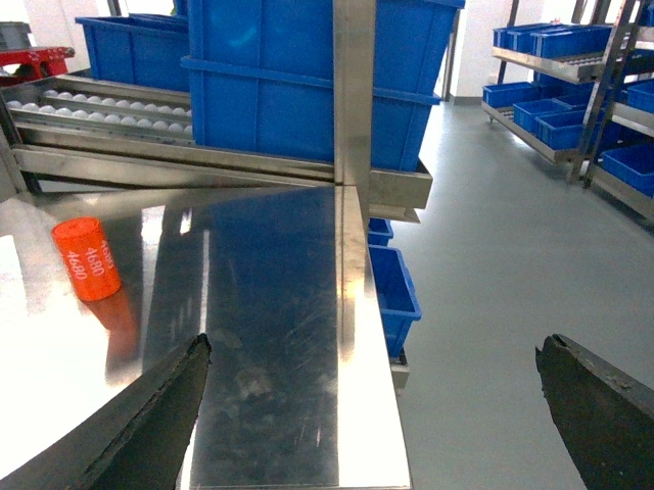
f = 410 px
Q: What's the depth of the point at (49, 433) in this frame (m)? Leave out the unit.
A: 0.314
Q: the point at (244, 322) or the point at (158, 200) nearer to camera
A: point at (244, 322)
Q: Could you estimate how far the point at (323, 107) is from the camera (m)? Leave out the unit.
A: 0.771
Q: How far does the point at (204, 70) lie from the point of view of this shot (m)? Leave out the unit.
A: 0.745
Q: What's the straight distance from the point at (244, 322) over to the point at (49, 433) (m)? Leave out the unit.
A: 0.182
